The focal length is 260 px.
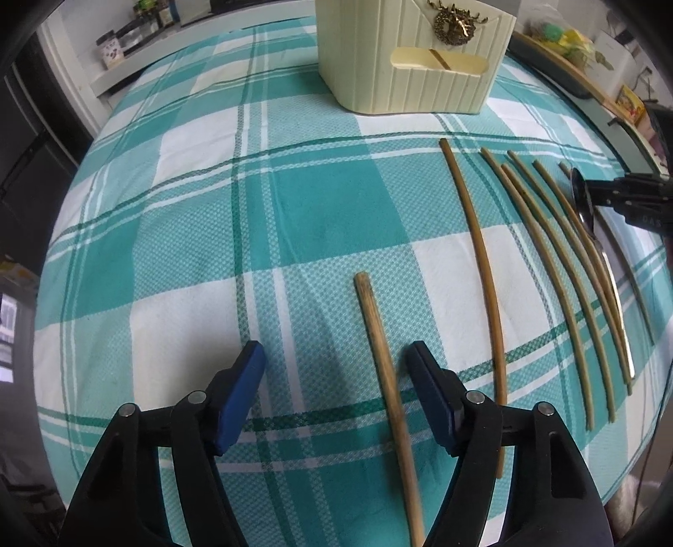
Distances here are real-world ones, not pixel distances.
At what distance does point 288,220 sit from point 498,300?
0.13 meters

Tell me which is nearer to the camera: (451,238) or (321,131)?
(451,238)

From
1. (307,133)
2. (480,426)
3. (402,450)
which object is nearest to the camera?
(480,426)

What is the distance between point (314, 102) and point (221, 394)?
0.744ft

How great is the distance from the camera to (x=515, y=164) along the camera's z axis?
0.16 meters

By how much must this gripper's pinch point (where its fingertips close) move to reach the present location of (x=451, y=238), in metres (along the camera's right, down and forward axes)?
(0.067, -0.058, 0.008)

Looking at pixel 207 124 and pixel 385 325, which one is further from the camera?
pixel 207 124

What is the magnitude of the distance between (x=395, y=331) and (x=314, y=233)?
67 millimetres

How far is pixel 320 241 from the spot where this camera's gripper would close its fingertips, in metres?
0.06

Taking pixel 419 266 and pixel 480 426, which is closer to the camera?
pixel 480 426

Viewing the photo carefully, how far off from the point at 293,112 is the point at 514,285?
8.27 inches

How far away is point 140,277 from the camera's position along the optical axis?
132 millimetres

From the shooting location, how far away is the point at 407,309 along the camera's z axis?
124 mm

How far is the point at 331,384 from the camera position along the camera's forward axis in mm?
111

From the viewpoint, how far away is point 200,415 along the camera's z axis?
0.07 m

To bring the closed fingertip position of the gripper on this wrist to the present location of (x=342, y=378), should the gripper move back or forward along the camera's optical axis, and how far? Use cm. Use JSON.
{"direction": "back", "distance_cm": 1.9}

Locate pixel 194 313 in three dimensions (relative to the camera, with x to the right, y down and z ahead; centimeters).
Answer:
(-7.5, 1.9, 12.3)

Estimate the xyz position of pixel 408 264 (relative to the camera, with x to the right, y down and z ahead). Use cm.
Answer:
(3.8, -0.7, 13.2)

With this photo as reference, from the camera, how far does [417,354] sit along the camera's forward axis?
0.10 metres

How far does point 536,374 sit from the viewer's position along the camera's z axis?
0.11 metres

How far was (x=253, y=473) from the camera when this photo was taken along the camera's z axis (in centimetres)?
9.4

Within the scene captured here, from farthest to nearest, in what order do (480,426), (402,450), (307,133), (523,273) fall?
(307,133)
(523,273)
(402,450)
(480,426)

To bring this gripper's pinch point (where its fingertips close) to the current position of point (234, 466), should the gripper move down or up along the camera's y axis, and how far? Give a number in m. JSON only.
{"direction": "down", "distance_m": 0.056}

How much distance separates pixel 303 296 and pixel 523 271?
0.431ft

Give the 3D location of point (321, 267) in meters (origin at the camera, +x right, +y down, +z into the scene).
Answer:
(-0.006, -0.006, 0.132)

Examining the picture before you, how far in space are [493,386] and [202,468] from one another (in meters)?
0.13

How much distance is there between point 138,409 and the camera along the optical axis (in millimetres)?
62
